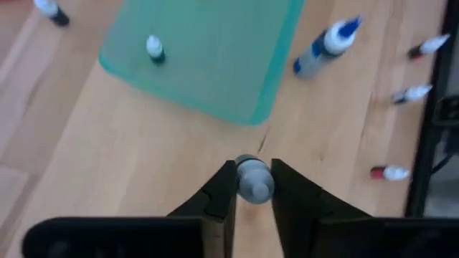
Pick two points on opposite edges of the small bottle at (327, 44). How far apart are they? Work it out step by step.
Real span ≈ 3.3 cm
Endpoints: (319, 36), (339, 56)
Span in pixels = √((339 - 319)² + (56 - 36)²) = 28 px
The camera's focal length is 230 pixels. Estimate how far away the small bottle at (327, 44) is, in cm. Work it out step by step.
Depth = focal length × real span / span in pixels = 230 × 3.3 / 28 = 27.1 cm
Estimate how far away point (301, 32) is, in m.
0.344
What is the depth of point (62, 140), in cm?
27.8
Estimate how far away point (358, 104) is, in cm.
34.4
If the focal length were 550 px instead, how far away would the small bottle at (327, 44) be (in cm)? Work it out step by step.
Depth = focal length × real span / span in pixels = 550 × 3.3 / 28 = 64.8 cm
